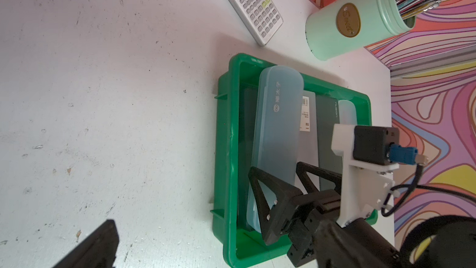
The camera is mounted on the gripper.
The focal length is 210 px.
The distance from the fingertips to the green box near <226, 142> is 0.16 meters.
